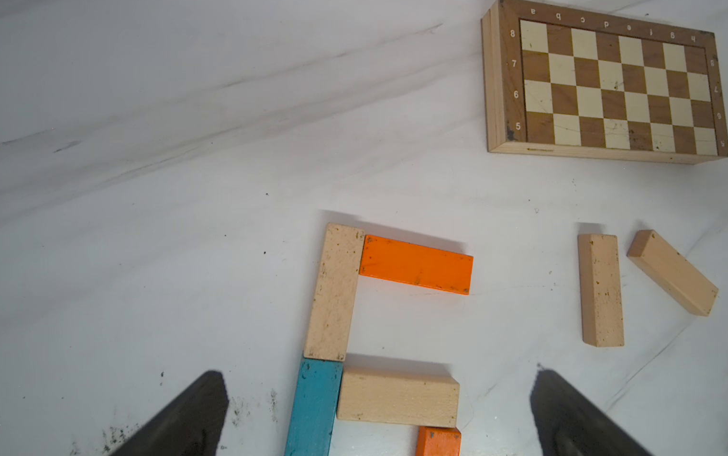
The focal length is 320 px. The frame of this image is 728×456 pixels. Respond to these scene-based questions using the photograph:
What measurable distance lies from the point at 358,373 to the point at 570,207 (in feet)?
0.76

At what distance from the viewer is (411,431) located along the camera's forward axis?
252 mm

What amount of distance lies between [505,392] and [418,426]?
0.08 metres

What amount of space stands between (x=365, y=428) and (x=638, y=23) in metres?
0.41

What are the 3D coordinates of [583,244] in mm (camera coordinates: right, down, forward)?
(197, 13, 279)

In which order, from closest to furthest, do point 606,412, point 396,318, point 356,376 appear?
point 356,376 → point 396,318 → point 606,412

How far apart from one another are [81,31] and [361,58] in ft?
0.67

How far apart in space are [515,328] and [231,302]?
227 millimetres

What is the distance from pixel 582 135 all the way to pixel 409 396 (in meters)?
0.24

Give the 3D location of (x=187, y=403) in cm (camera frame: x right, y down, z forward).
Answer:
(-4.3, 4.0, 8.4)

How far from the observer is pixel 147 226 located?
0.23 metres

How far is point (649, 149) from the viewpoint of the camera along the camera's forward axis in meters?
0.27

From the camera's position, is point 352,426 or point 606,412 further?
point 606,412

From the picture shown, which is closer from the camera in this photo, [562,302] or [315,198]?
[315,198]

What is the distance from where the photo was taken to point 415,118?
270mm

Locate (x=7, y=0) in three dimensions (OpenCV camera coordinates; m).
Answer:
(-0.247, -0.149, 0.228)

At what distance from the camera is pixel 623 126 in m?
0.27

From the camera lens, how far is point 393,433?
0.25 m

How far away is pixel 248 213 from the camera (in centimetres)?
24.4

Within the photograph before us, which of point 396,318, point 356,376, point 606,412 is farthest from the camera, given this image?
point 606,412

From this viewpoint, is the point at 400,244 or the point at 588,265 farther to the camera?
the point at 588,265

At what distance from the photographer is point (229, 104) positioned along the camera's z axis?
0.811 ft

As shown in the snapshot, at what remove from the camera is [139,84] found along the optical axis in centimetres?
23.8
